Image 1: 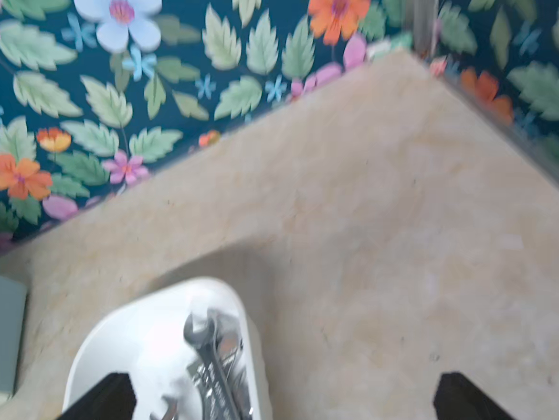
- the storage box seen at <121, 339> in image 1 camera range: 296 millimetres
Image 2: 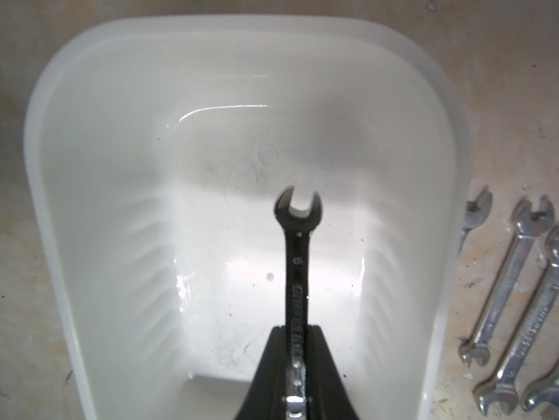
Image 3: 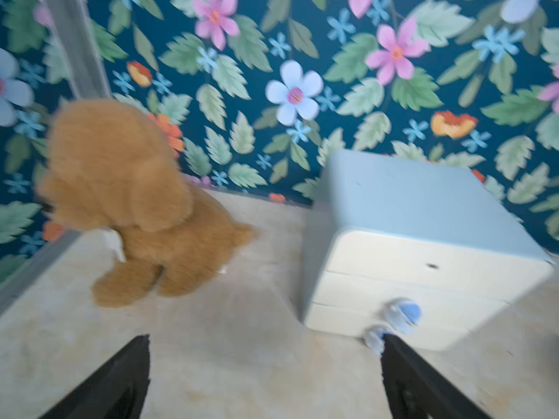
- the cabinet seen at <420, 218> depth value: 203 millimetres
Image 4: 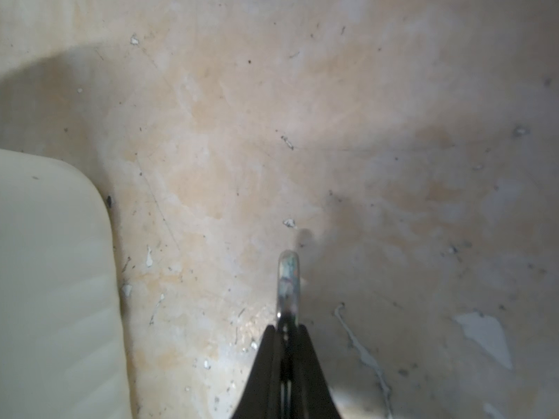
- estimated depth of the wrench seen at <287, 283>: 92 millimetres
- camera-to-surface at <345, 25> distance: 88 millimetres
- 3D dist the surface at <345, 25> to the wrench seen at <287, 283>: 93 millimetres
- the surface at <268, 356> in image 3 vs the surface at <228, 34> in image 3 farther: the surface at <228, 34> in image 3
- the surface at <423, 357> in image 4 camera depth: 85 millimetres
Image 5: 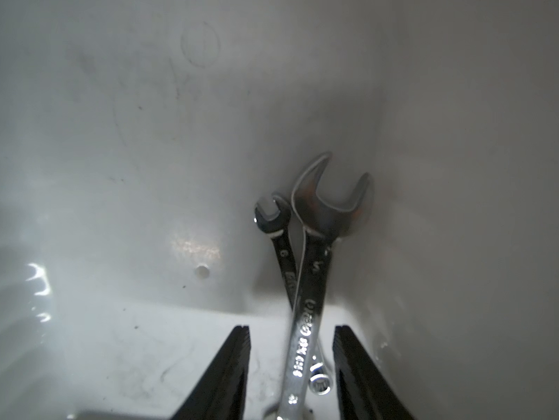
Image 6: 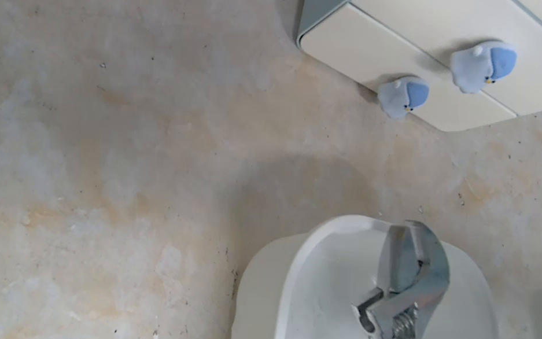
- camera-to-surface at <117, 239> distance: 199 millimetres
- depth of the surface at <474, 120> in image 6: 335 millimetres
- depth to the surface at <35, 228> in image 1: 500 millimetres
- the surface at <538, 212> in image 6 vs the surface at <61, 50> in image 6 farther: the surface at <538, 212> in image 6
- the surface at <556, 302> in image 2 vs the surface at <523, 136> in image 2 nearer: the surface at <523, 136> in image 2
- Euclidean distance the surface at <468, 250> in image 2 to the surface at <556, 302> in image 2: 79 millimetres
